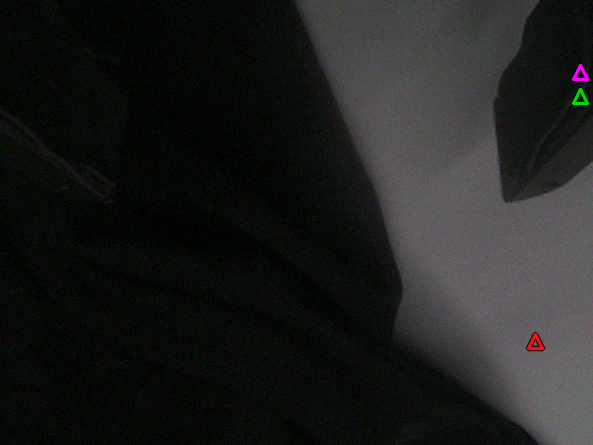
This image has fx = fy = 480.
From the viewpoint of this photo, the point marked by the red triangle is 13.4 centimetres away.
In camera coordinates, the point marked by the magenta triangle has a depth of 5.7 centimetres.
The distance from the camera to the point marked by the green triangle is 5.8 centimetres.
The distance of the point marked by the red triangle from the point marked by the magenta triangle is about 10.1 centimetres.
